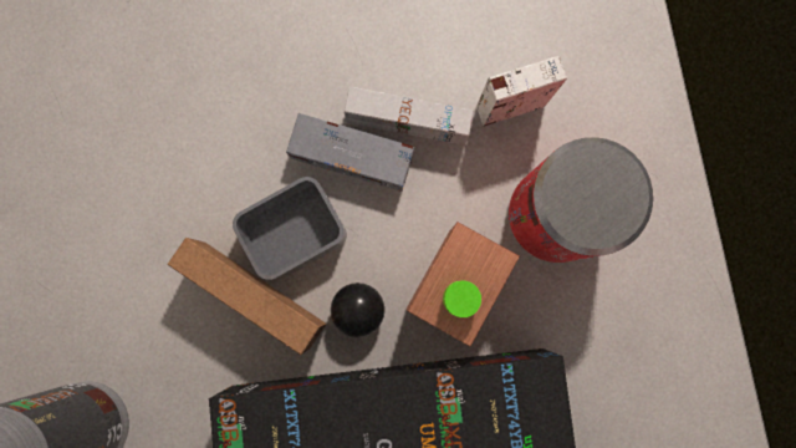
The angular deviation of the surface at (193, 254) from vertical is 89°.
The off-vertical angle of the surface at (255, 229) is 89°.
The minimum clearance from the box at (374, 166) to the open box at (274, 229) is 1.3cm.
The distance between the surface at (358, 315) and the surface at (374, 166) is 10.9cm.
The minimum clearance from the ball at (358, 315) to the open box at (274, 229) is 2.8cm.
